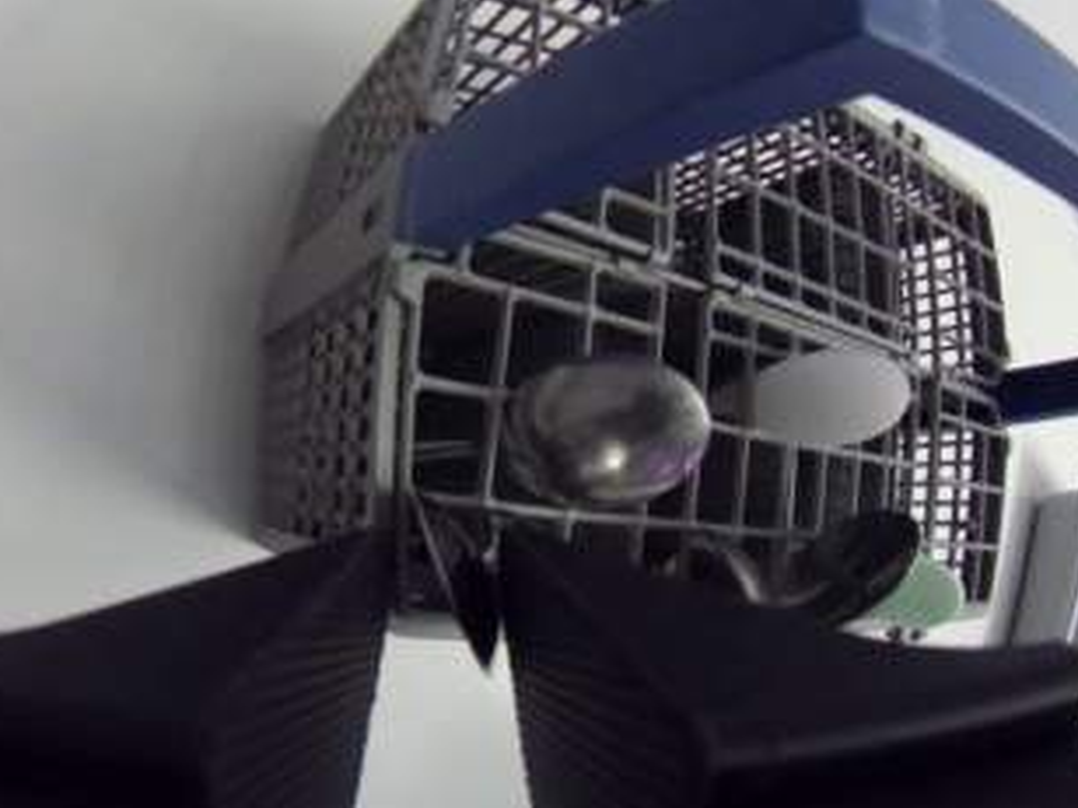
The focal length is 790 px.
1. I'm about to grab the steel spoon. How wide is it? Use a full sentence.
The steel spoon is roughly 33 millimetres across.
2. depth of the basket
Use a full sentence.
In this image, the depth of the basket is roughly 129 millimetres.
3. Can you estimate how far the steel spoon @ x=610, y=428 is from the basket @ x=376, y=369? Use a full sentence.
The direct distance between the basket and the steel spoon works out to 39 millimetres.
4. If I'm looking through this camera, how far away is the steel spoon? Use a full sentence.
The depth of the steel spoon is 122 millimetres.
